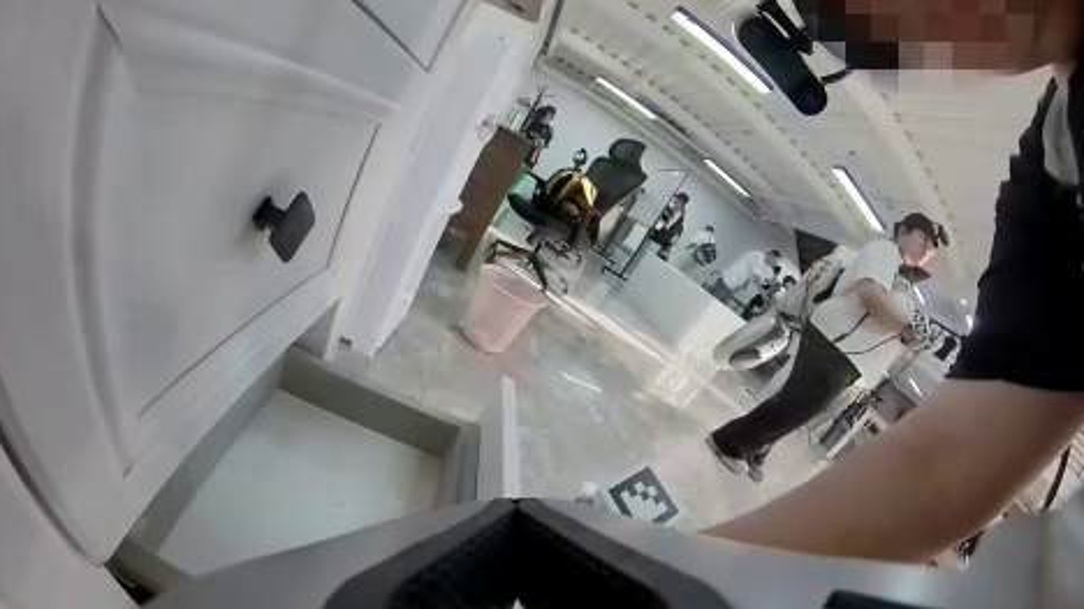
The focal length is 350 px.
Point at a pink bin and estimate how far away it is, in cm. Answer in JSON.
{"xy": [503, 302], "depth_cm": 121.9}
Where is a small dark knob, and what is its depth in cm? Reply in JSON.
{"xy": [288, 223], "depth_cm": 14.5}
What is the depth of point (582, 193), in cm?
210.3
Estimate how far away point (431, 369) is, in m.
1.058
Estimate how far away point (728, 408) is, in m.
2.592
